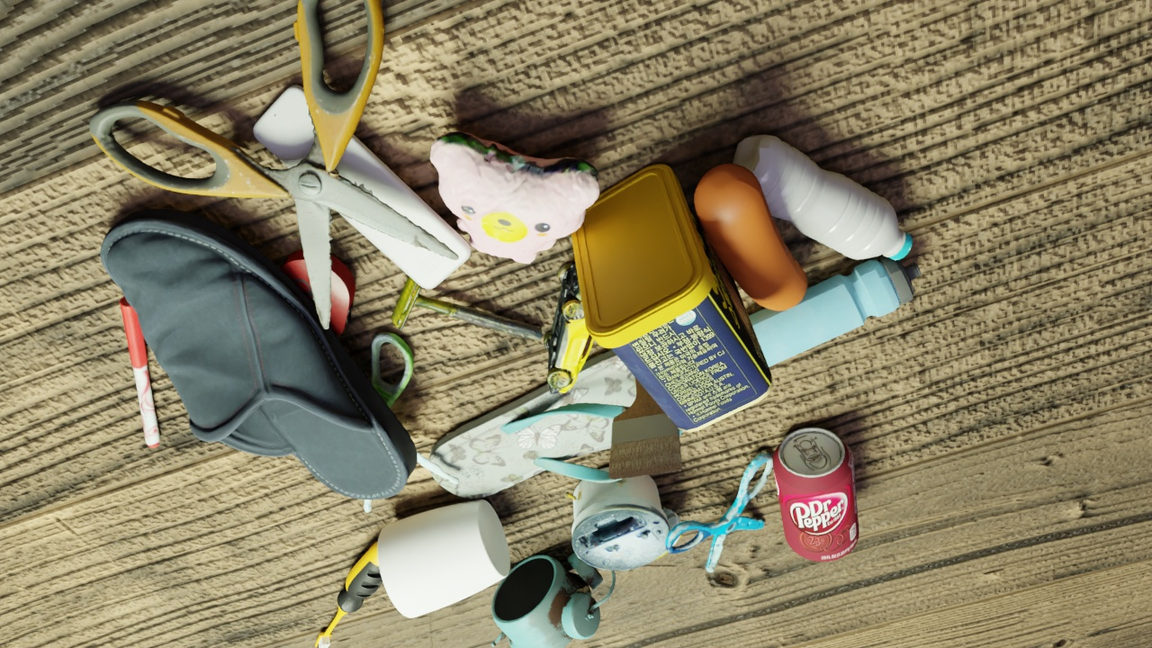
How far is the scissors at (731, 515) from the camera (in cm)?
71.2
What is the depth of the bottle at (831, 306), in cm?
58.7
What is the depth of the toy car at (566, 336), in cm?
57.9
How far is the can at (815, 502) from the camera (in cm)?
69.5
